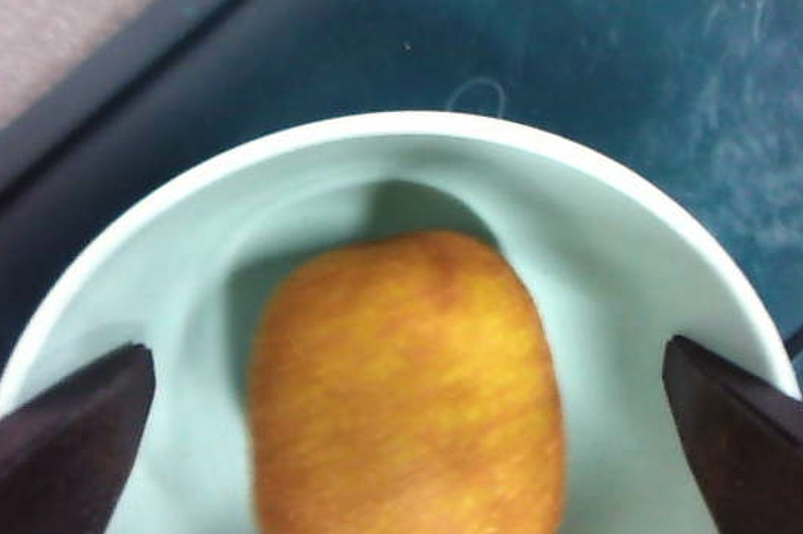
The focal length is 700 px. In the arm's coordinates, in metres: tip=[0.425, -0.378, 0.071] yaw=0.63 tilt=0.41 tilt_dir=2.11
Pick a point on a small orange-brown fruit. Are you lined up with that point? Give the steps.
Small orange-brown fruit: pixel (406, 405)
Spot straight below the gripper: (418, 360)
Error right in the image ~ -0.003 m
Error up in the image ~ -0.005 m
Image right, in the arm's axes = (cos(yaw), sin(yaw)) = (cos(0.63), sin(0.63)) = (0.808, 0.589)
Image up, in the arm's axes = (-sin(yaw), cos(yaw)) = (-0.589, 0.808)
Move = error right * image right + error up * image up = -0.003 * (0.808, 0.589) + (-0.005) * (-0.589, 0.808) = (0.001, -0.006) m
Goal = tip + move = (0.425, -0.378) + (0.001, -0.006) = (0.426, -0.384) m
Distance to move = sqrt(0.001**2 + (-0.006)**2) = 0.006 m
Lined up (within 0.02 m)? 0.006 < 0.02, so yes
